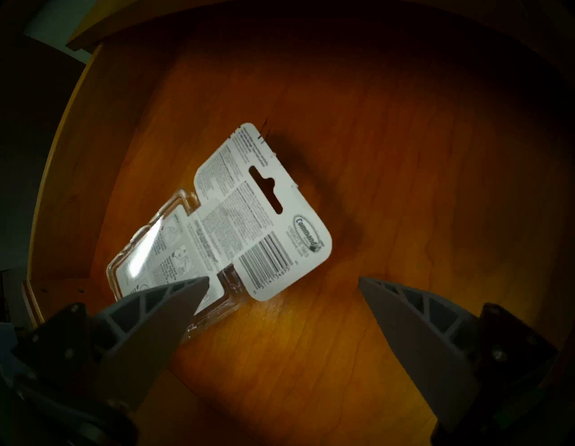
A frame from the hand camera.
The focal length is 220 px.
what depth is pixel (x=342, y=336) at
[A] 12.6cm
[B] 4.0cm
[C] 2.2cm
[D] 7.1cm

[A]

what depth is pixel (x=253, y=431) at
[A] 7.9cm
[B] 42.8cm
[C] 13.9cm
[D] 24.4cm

[C]

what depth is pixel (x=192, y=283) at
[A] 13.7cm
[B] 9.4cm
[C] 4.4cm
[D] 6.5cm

[B]

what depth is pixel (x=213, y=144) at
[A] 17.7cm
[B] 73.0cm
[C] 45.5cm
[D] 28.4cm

[A]

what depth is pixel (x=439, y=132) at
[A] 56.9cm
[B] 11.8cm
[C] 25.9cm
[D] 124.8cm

[B]

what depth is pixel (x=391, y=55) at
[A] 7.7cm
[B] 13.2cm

[B]

